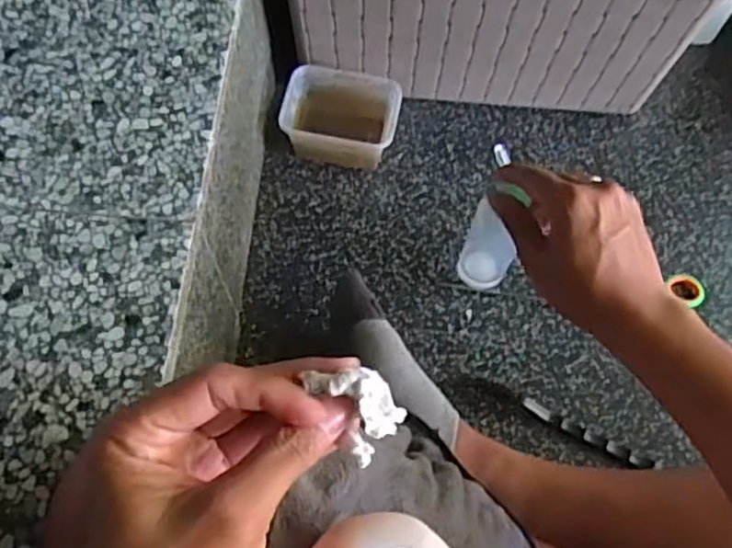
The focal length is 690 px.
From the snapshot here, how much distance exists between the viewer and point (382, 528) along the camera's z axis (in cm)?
28.2

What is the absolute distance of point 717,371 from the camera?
15.07 inches

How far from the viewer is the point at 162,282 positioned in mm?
436

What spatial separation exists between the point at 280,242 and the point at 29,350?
0.27 m

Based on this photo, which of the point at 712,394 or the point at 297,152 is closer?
the point at 712,394

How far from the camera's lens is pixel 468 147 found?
0.69m

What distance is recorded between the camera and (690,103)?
72.7cm

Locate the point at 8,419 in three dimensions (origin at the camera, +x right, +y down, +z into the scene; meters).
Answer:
(-0.208, 0.085, 0.399)

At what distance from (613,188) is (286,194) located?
0.32m

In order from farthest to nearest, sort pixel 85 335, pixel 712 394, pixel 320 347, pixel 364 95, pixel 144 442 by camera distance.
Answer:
pixel 364 95, pixel 320 347, pixel 85 335, pixel 712 394, pixel 144 442

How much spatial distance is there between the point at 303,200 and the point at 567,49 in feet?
0.93

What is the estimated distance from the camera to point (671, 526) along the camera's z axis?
0.45m

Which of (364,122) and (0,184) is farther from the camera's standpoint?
(364,122)

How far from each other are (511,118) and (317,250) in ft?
0.82

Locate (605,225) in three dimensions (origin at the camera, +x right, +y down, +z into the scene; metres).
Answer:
(0.152, -0.031, 0.436)

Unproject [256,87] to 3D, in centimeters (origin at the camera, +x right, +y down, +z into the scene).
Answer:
(-9.9, -16.8, 62.0)

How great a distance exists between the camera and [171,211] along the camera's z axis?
458mm

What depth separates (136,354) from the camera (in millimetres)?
417

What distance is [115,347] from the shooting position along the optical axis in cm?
41.9

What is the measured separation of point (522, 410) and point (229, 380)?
0.38 meters

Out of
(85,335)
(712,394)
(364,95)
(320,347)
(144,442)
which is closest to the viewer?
(144,442)

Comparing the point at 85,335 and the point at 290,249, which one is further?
the point at 290,249

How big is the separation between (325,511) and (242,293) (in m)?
0.33
